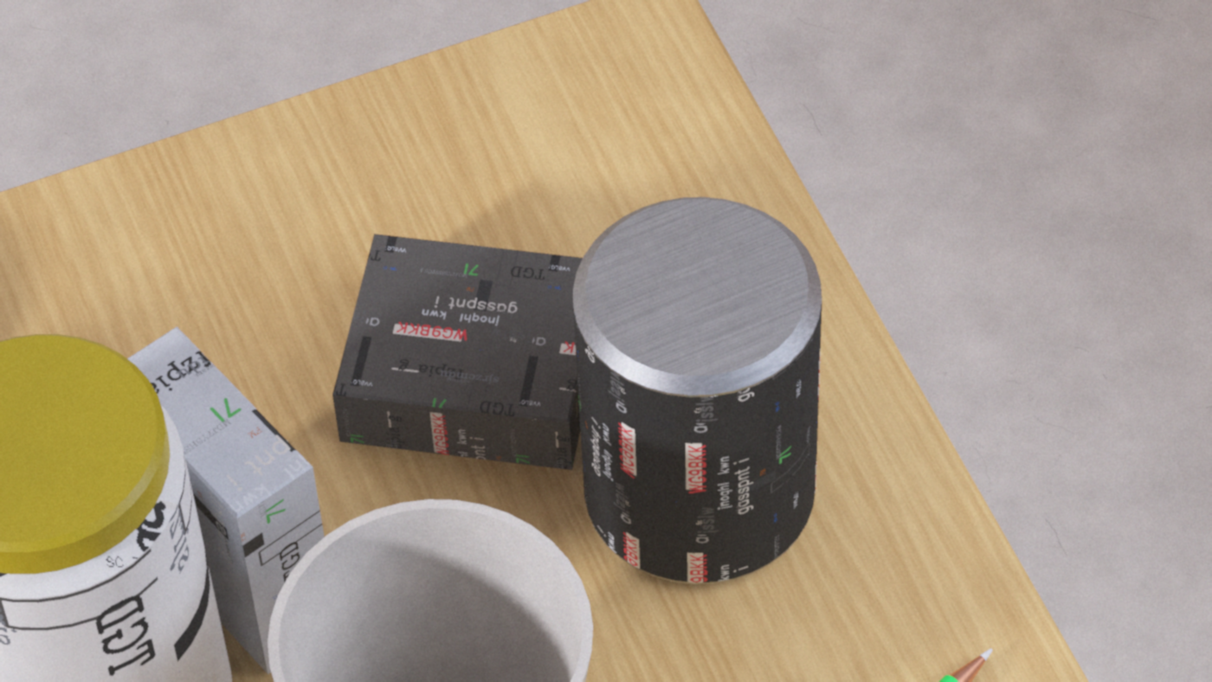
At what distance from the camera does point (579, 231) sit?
1222 mm

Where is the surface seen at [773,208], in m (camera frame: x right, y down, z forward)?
(0.057, -0.045, 1.226)

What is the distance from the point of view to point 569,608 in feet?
3.37

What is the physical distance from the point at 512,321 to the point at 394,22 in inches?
48.45

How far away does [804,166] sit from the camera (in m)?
2.29

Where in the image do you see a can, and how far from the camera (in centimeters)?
[698, 388], 105.0 centimeters

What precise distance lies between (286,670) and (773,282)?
0.609 ft

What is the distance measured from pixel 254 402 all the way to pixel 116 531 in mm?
201

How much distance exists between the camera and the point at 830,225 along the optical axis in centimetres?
226.3

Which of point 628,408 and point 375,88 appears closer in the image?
point 628,408

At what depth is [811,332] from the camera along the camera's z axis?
106.2 centimetres

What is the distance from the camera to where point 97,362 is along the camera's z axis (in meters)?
1.01

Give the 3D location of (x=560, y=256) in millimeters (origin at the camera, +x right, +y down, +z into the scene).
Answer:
(-15, -28, 1181)

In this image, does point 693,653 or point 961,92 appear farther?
point 961,92

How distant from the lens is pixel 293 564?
42.86 inches

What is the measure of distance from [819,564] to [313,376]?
0.18 metres

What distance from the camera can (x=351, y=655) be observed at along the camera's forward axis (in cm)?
106.3

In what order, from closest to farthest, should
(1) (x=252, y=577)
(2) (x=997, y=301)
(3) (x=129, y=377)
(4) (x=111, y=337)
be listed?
1. (3) (x=129, y=377)
2. (1) (x=252, y=577)
3. (4) (x=111, y=337)
4. (2) (x=997, y=301)
